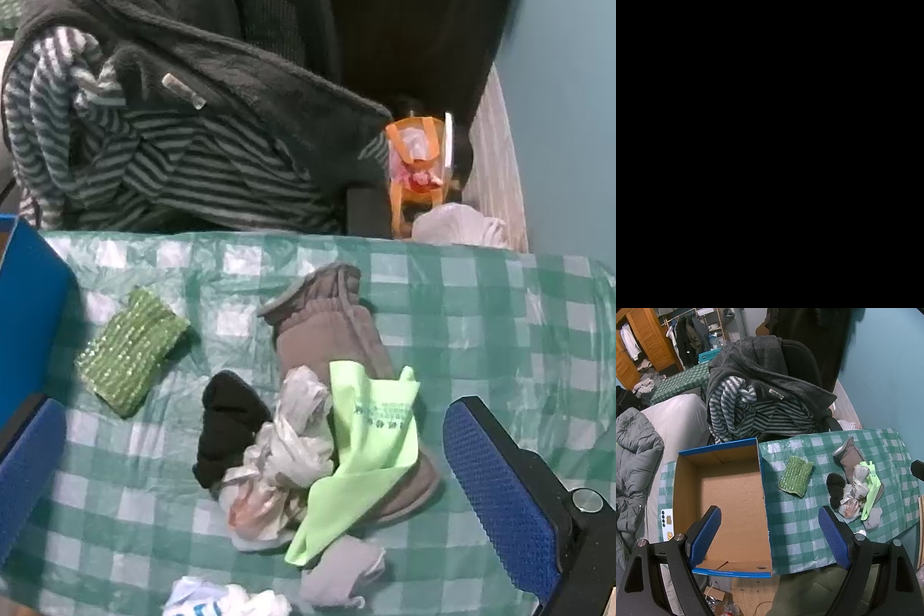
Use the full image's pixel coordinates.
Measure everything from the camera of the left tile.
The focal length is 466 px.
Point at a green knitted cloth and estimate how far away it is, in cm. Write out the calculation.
Position in the image: (133, 349)
Opposite edges: (96, 396), (169, 307)
Span in pixels = √((169 − 96)² + (396 − 307)²) = 115 px
True span ≈ 10.5 cm
Depth = focal length × true span ÷ span in pixels = 466 × 10.5 ÷ 115 = 42.5 cm
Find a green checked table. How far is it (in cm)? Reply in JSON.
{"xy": [498, 325], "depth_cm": 38.9}
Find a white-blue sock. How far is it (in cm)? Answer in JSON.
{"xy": [223, 608], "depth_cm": 27.6}
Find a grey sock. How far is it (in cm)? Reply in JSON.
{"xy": [343, 570], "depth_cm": 27.9}
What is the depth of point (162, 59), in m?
0.513
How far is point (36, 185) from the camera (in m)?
0.624
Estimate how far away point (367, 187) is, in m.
0.569
